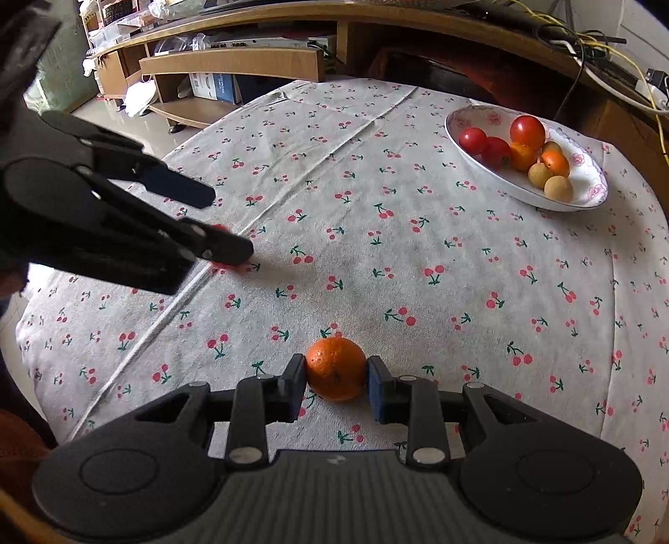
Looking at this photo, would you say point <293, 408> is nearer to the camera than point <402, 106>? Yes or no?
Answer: yes
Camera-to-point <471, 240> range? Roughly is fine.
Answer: 22 centimetres
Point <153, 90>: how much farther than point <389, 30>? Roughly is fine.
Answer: 34 centimetres
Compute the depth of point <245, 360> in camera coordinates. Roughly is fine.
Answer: 18 centimetres
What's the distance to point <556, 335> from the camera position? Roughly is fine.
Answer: 17 centimetres
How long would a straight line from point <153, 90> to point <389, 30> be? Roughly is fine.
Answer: 81 centimetres
